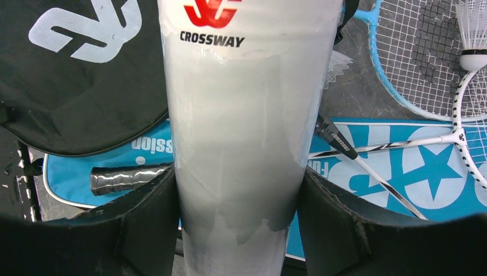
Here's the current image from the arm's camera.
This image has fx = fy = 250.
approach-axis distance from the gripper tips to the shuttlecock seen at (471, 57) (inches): 7.0
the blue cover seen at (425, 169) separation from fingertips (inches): 10.6
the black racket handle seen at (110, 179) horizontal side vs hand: left
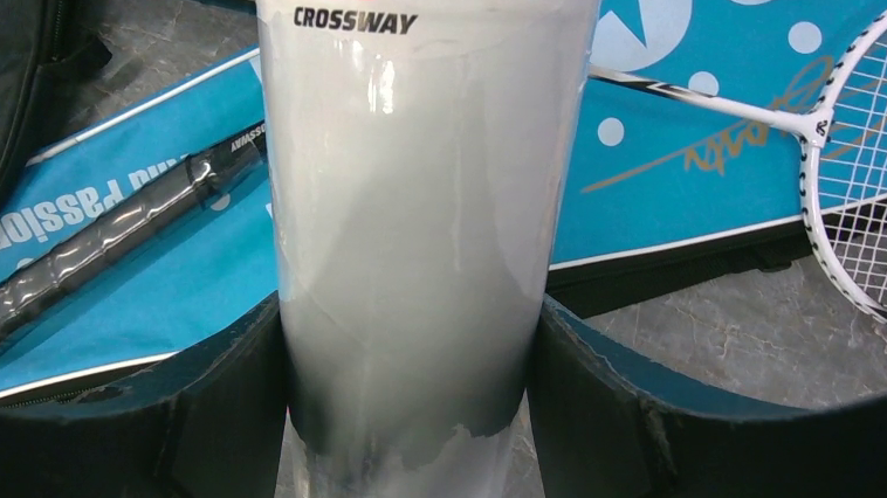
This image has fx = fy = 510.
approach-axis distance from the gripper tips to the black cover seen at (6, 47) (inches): 5.6
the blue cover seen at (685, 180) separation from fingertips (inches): 8.4
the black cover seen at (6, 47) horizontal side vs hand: left
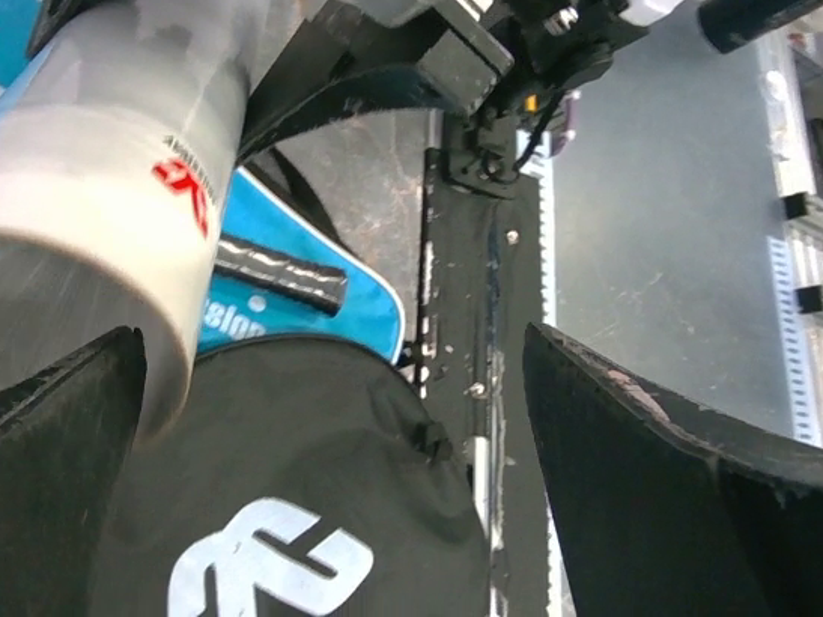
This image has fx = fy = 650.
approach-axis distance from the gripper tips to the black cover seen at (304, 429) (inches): 2.8
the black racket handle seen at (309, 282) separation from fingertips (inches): 9.0
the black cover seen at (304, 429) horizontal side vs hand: left
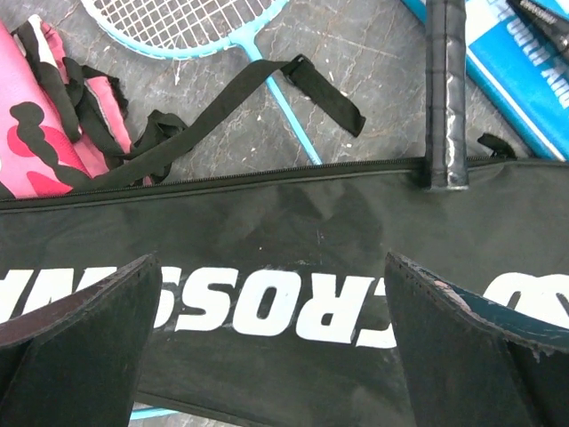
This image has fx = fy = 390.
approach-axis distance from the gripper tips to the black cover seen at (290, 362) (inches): 0.5
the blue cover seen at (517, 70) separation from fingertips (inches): 10.4
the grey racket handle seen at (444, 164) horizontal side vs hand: right
